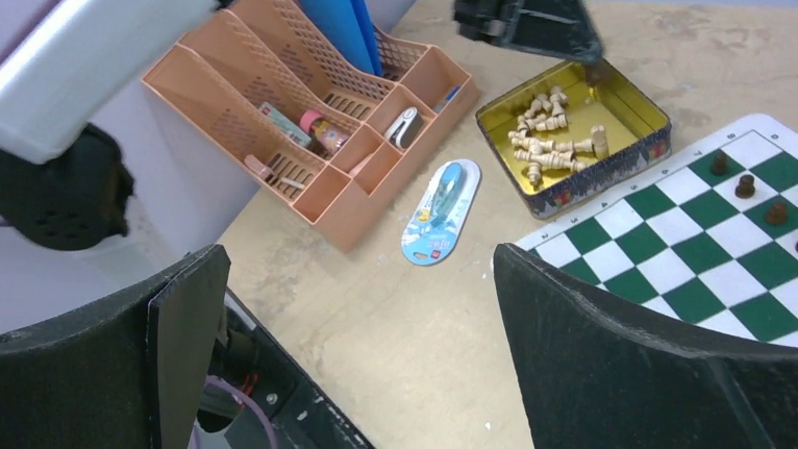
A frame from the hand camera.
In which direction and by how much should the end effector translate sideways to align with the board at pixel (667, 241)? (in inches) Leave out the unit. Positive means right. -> 12
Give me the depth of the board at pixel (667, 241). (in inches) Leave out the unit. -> 18
